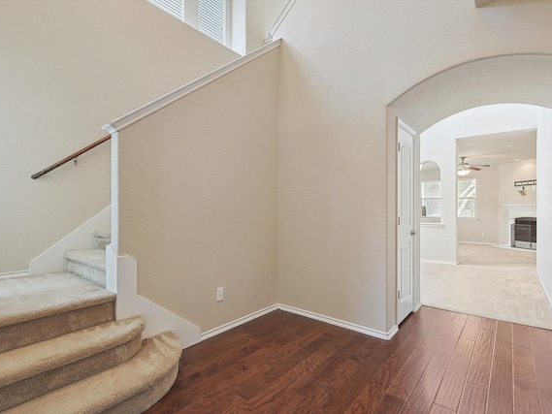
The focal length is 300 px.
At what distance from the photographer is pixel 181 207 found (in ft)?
7.75

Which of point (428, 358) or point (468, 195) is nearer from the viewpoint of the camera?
point (428, 358)

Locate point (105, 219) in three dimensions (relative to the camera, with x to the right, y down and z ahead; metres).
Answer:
(-1.78, 0.13, 3.05)

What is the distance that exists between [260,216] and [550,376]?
97.9 inches

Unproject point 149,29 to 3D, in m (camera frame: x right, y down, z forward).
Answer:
(-1.47, -2.06, 3.41)

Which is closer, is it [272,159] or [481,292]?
[272,159]

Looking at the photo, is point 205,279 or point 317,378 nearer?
point 317,378

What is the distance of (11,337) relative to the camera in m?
1.55

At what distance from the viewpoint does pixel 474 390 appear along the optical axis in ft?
6.34

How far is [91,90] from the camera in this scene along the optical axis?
2918mm

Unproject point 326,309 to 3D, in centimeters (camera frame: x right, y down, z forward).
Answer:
(49, 102, 298)

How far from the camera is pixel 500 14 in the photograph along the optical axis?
2140 millimetres

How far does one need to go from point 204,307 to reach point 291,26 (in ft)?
9.78

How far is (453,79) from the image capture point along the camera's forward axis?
8.20 ft

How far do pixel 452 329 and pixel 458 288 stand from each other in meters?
1.72

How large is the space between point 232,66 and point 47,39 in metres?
1.69

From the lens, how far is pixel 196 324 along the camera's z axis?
8.09ft

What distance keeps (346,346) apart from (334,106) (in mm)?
2161

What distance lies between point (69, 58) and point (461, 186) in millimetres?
11275

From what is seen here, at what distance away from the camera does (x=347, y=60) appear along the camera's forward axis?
9.26 feet

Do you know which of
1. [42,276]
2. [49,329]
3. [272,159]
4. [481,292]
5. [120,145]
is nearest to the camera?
[49,329]

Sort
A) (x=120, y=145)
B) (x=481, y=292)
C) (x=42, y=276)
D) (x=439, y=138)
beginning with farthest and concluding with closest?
(x=439, y=138) > (x=481, y=292) > (x=42, y=276) > (x=120, y=145)

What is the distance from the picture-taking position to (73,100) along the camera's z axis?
280 centimetres
